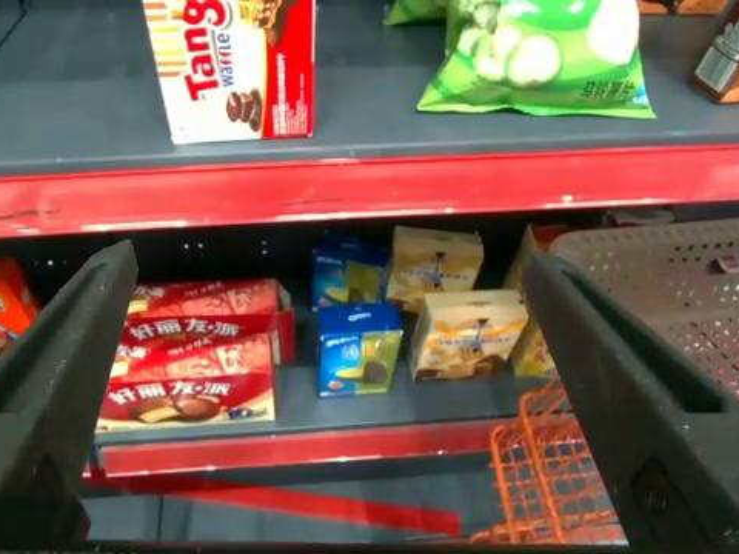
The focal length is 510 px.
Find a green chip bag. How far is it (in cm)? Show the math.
Pixel: (544, 60)
Endpoints: (447, 59), (639, 59)
Apparent span = 639 - 447 = 192 px
Real span ~ 12.9 cm
Distance from the camera = focal length * real span / apparent span = 510 * 12.9 / 192 = 34.3 cm
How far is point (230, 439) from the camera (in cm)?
60.8
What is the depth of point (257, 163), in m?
0.309
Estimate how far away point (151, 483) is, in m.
0.874
